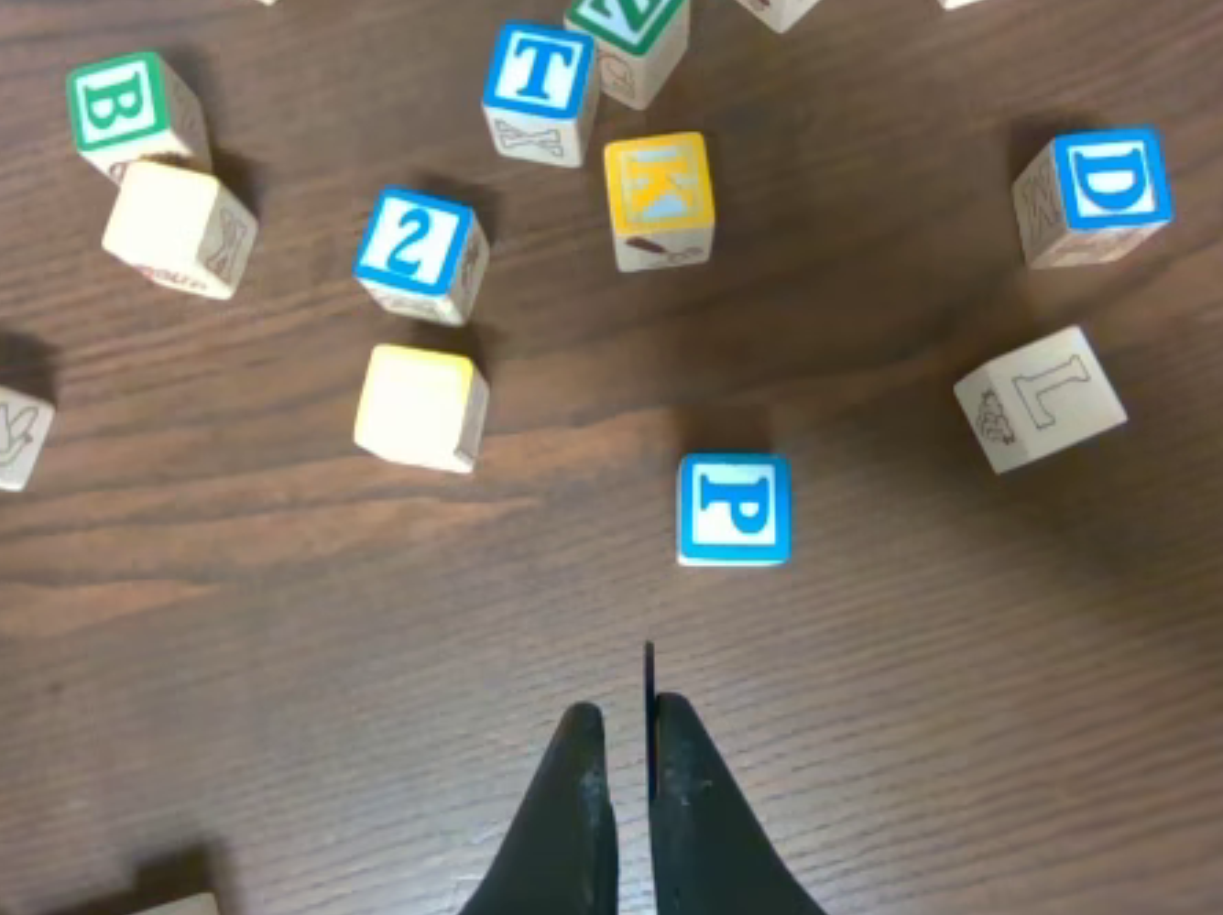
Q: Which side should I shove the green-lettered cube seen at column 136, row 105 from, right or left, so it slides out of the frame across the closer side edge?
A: Right
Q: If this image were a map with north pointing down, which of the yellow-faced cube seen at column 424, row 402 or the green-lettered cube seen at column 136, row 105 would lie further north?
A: The yellow-faced cube
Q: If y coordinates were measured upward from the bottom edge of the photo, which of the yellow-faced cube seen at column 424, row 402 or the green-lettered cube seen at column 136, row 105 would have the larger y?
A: The green-lettered cube
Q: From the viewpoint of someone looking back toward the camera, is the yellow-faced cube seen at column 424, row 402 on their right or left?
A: Right
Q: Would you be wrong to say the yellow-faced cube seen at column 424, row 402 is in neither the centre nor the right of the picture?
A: No
